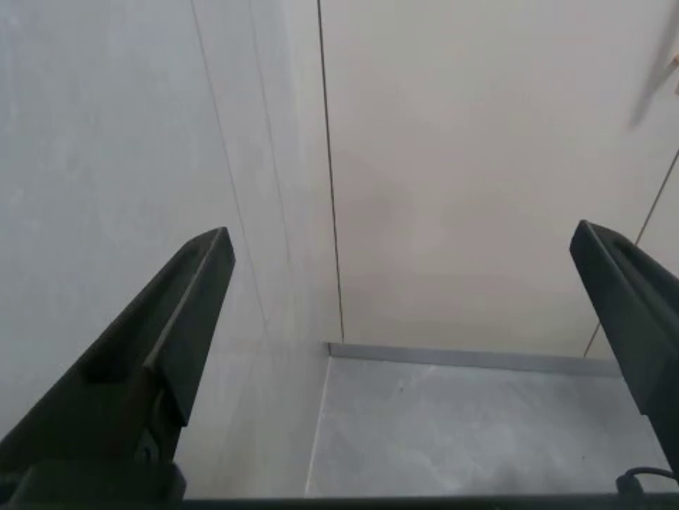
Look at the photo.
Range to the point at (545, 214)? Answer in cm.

56.3

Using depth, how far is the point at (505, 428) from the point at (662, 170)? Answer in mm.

479

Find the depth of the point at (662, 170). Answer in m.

0.509

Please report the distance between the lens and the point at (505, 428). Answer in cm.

76.2

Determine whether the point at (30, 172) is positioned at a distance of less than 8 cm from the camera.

No

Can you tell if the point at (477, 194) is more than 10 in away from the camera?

Yes

